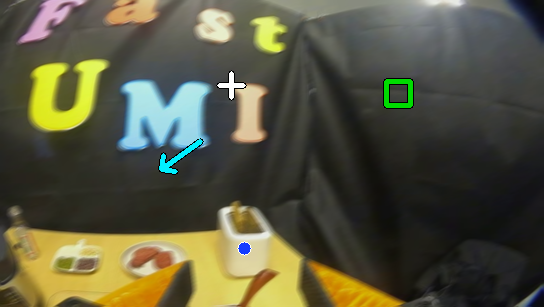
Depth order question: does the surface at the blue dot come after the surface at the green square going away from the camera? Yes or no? no
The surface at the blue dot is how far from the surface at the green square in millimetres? 933 millimeters
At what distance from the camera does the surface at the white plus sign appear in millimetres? 982 millimeters
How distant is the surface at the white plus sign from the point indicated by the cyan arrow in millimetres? 532 millimeters
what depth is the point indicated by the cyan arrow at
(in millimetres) 812 millimeters
